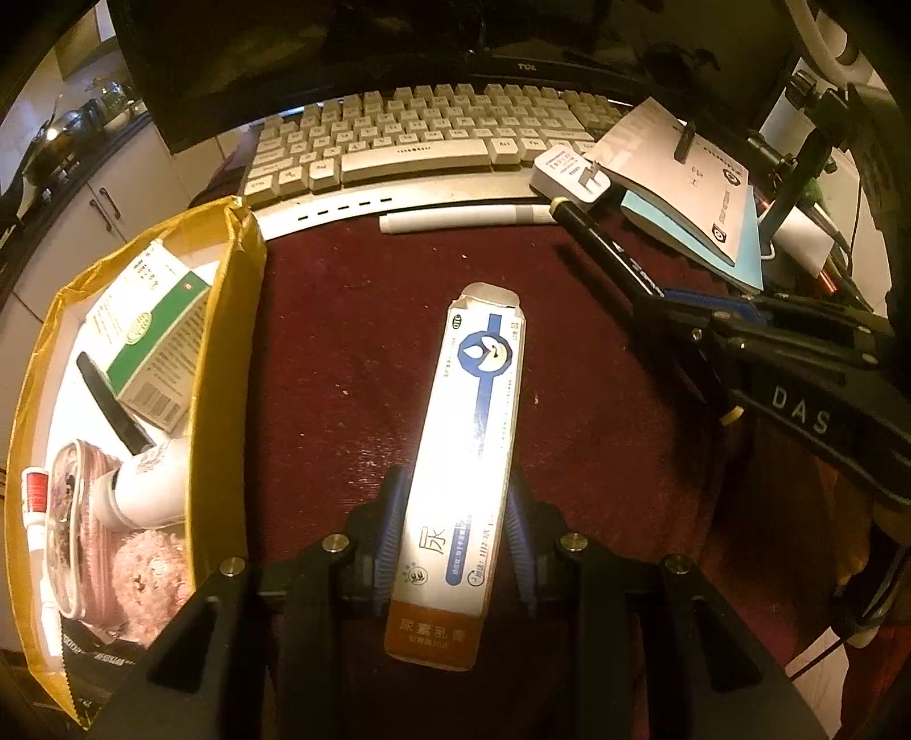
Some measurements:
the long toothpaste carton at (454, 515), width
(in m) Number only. 0.030
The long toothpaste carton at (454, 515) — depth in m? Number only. 0.104
